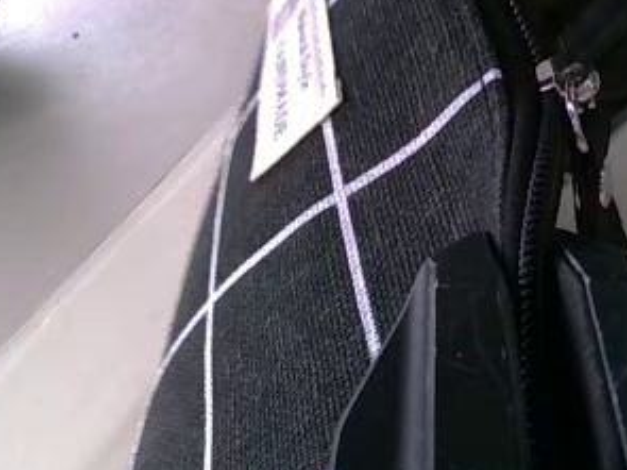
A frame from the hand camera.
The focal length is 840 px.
Q: Work out how far the point at [62, 339] is from the camera's viewpoint.
A: 240 mm.
Q: Work out how far the point at [183, 145] is from the white label at [292, 56].
A: 147 mm.
Q: please estimate depth for the white label at [292, 56]
A: 169 mm.
Q: Camera-wise, the point at [183, 145] or the point at [287, 451], which is closer?
A: The point at [287, 451].
Q: From this vantage point, how far off is the point at [177, 366]?
A: 160 mm.
Q: Which is farther away in this picture, the point at [270, 460] or the point at [66, 86]?
A: The point at [66, 86].
Q: Work out how far the point at [483, 339] is from the camera's viewpoint.
A: 71 mm.
